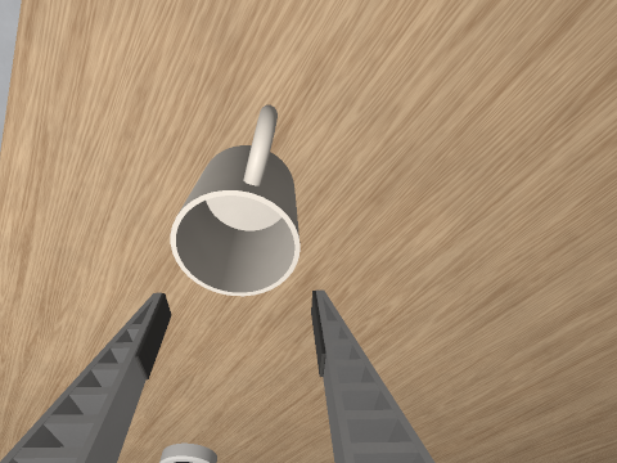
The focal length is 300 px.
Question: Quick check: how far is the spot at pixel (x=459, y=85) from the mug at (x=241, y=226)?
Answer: About 18.2 cm.

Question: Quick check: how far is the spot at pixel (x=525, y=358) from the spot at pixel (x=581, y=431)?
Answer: About 23.0 cm.

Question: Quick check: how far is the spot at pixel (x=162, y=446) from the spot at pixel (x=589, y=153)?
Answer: About 62.7 cm.

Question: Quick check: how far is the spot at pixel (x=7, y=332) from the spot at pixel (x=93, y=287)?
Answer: About 13.7 cm.

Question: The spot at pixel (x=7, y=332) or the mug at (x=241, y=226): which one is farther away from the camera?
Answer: The spot at pixel (x=7, y=332).

